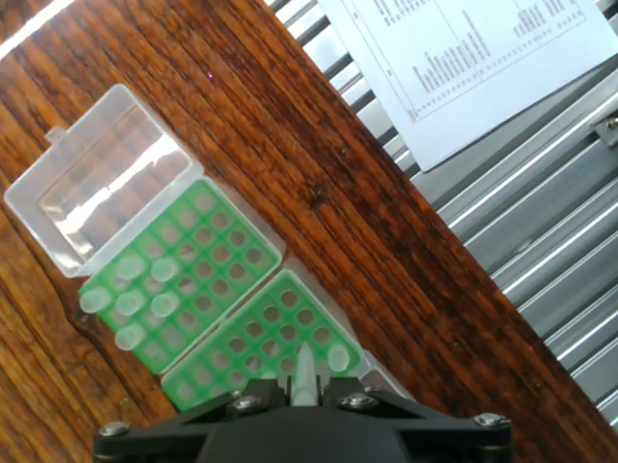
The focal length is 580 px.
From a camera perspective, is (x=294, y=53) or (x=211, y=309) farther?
(x=294, y=53)

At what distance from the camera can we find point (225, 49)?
1.770 ft

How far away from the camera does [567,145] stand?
53.7 cm

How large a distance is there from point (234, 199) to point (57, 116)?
19.0 centimetres

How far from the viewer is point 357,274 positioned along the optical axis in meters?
0.545

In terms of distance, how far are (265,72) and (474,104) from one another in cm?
19.5

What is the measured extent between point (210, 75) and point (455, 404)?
1.259 feet

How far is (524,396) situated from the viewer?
21.48 inches

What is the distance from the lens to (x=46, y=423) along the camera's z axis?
0.561m

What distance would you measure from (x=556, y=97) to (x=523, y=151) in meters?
0.057

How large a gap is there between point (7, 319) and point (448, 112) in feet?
1.504

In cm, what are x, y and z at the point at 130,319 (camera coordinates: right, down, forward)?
(-12.5, 6.2, 41.2)

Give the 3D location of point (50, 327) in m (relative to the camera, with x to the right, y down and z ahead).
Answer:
(-0.245, 0.091, 0.557)

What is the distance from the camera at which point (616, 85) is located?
1.749 ft

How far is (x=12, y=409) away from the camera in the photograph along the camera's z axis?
561 millimetres

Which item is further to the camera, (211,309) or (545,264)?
(545,264)

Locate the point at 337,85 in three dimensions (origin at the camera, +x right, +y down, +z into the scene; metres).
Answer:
(0.027, -0.136, 0.540)

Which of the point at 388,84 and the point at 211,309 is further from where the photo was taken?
the point at 388,84

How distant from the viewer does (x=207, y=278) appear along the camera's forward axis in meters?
0.414

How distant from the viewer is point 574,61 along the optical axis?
0.530 meters

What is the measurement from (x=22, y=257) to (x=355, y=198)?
0.320m
